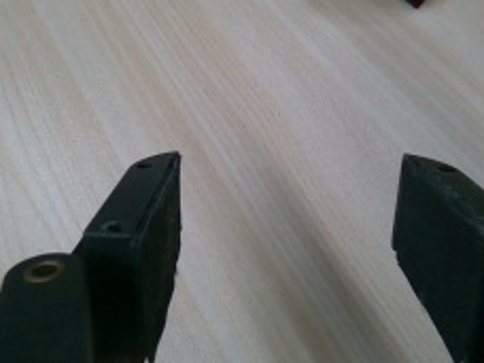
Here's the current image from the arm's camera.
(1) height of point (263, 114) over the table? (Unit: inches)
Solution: Its height is 0.0 inches.
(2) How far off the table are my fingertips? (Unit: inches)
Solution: The tips are 1.8 inches up.
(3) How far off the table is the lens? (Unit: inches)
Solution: The camera is at 6.1 inches.
